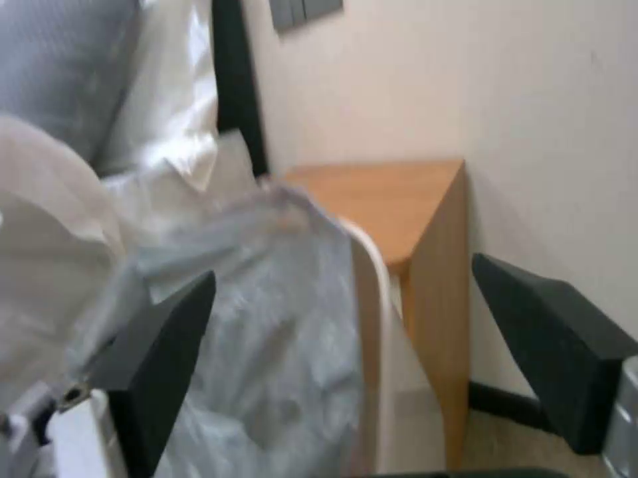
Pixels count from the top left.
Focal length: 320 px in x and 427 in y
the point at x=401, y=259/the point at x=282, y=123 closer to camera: point at x=401, y=259
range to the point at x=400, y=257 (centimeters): 35.1
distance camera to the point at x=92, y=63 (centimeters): 56.3
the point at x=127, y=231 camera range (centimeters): 53.3
